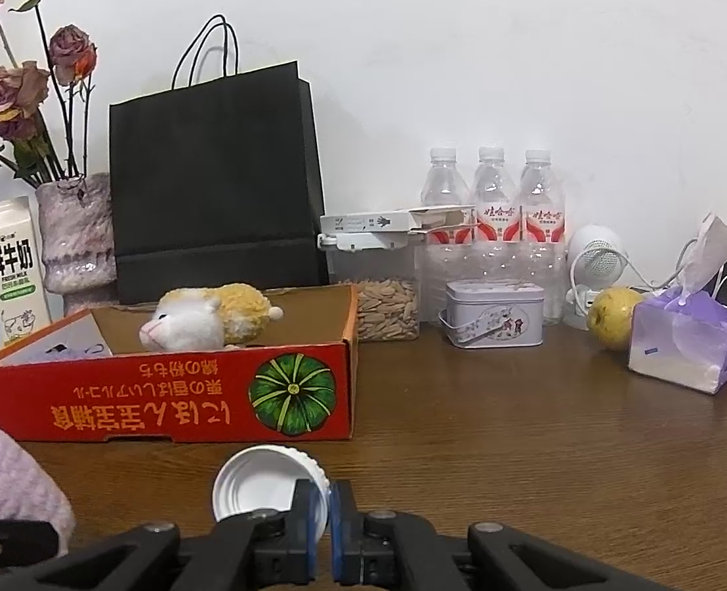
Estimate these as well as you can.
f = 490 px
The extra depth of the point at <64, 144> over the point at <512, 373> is 0.14 meters.
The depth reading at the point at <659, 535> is 0.19 meters.
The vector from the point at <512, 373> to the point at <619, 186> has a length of 0.36 meters.
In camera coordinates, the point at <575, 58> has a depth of 0.58 meters.
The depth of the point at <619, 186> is 0.60 meters.
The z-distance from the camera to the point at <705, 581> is 0.15 meters.
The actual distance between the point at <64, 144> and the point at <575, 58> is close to 0.71 meters.
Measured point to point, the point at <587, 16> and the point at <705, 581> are 0.69 meters apart.
